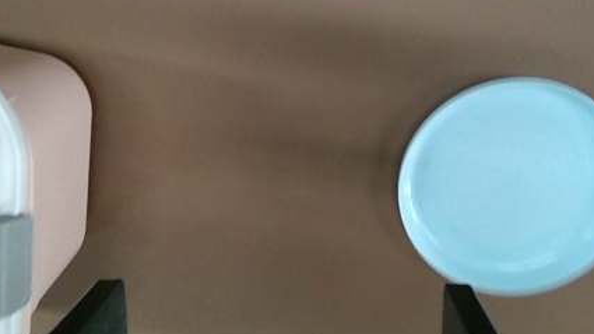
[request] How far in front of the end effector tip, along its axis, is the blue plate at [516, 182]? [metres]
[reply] The blue plate at [516, 182]: 0.277 metres.
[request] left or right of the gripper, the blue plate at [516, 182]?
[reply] My answer: right.
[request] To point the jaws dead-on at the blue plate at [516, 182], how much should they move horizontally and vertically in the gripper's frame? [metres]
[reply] Shift 0.170 metres right and 0.041 metres down.
